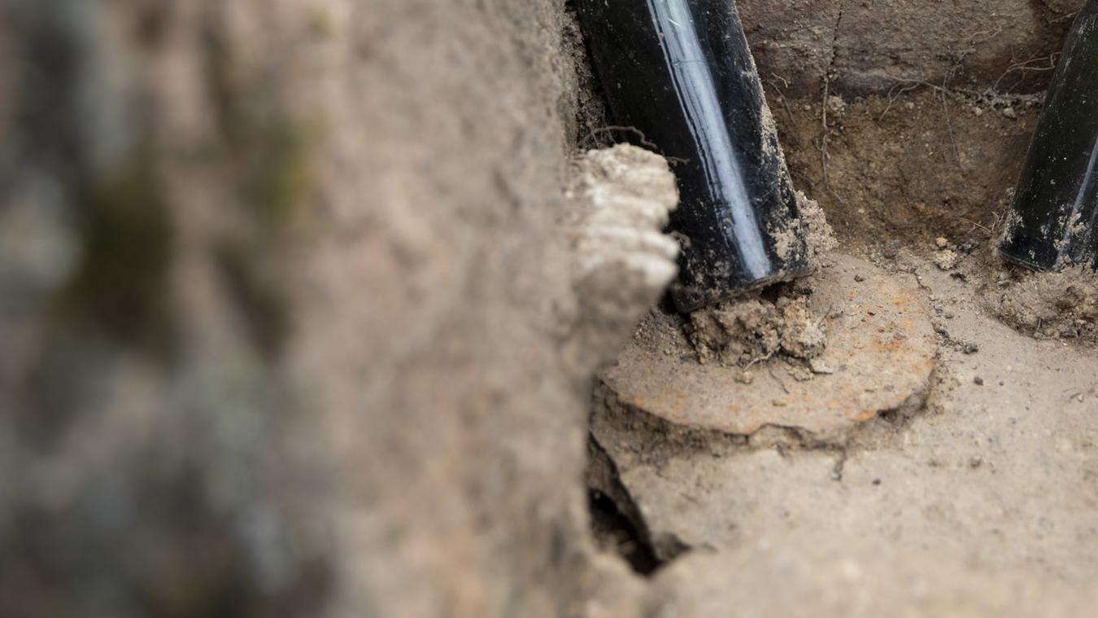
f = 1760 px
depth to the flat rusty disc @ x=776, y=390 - 0.85 meters
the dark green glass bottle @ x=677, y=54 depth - 0.87 meters
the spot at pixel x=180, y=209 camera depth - 0.53 meters
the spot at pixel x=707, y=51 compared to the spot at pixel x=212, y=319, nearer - the spot at pixel x=212, y=319
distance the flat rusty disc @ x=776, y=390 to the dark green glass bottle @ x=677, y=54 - 0.17 meters
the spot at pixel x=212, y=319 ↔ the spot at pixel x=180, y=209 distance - 0.03 meters
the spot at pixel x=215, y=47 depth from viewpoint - 0.54 meters
